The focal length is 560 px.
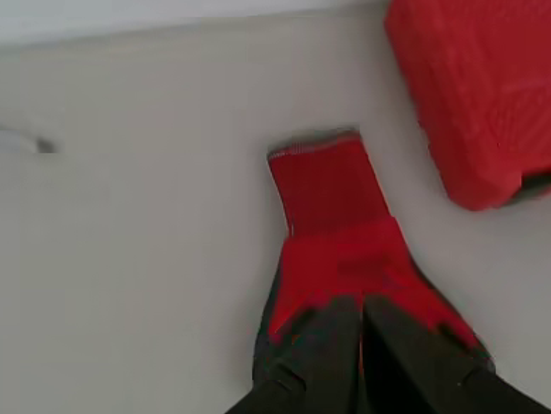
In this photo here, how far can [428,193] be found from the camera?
1.414 feet

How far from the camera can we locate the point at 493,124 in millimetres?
399

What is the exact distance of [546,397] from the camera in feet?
1.259

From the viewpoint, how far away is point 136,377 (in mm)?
359

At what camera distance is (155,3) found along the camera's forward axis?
44.3 cm

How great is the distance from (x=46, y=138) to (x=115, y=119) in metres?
0.051

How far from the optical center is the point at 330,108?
44.9 cm

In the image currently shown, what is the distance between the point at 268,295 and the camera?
1.267 feet

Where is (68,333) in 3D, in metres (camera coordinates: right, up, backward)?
(-0.134, -0.083, -0.363)

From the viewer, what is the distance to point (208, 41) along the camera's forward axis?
45.9cm

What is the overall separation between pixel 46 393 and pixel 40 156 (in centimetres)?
16.4

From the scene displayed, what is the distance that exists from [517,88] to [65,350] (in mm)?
371

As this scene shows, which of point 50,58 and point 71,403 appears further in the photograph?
point 50,58

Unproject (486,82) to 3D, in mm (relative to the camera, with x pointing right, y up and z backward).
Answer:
(160, 94, -412)

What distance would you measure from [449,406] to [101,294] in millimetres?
344

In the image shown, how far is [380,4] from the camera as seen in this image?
1.629ft

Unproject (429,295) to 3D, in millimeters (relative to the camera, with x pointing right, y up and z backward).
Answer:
(107, -62, -378)

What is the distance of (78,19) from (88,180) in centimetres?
13.4

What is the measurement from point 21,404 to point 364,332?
0.328 m
